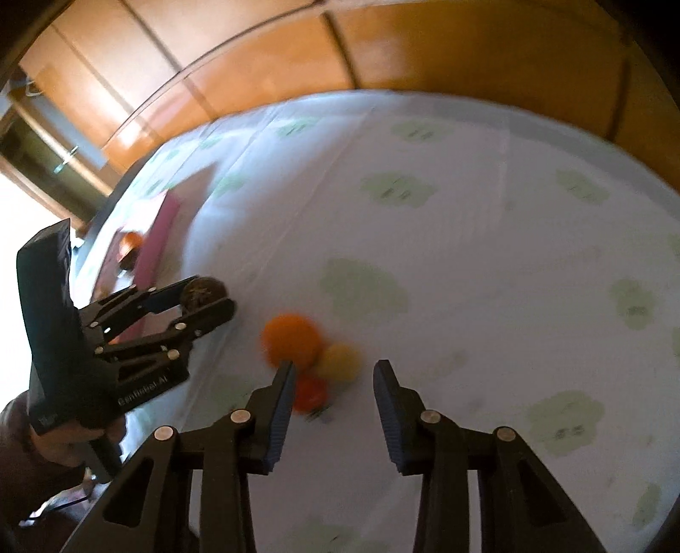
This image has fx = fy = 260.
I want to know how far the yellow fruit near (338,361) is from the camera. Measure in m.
0.151 m
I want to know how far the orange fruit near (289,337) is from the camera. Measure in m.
0.152 m
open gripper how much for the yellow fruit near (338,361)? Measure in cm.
2.6 cm
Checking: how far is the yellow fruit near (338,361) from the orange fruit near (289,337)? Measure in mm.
33 mm
